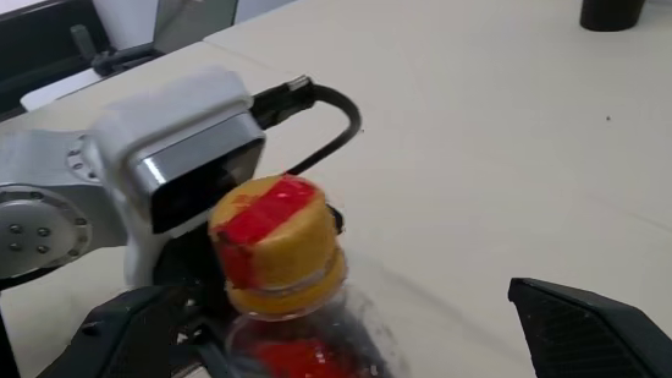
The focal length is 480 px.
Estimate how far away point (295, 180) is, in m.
0.12
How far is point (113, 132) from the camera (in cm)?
13.9
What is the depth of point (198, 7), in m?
1.14
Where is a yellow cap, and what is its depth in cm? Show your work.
Location: (279, 252)
Endpoints: (257, 179), (298, 310)
Apparent size = √((298 − 257)² + (310 − 179)²) = 137 px
Physical size ≈ 3.4 cm
Distance = focal length × physical size ÷ apparent size = 480 × 3.4 ÷ 137 = 11.9 cm
